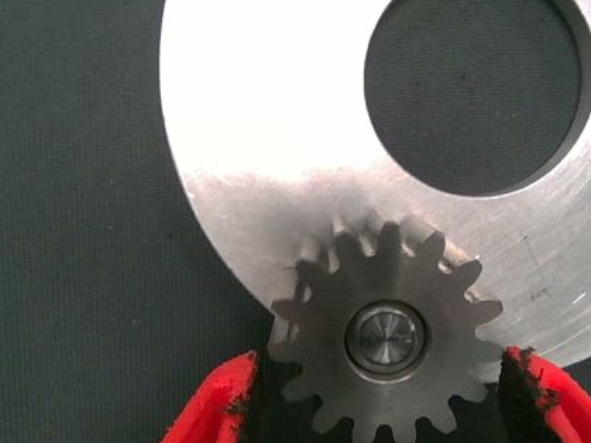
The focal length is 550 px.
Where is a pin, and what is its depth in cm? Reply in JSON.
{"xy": [385, 336], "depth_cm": 9.3}
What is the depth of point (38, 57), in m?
0.12
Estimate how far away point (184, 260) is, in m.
0.13
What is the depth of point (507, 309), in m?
0.12
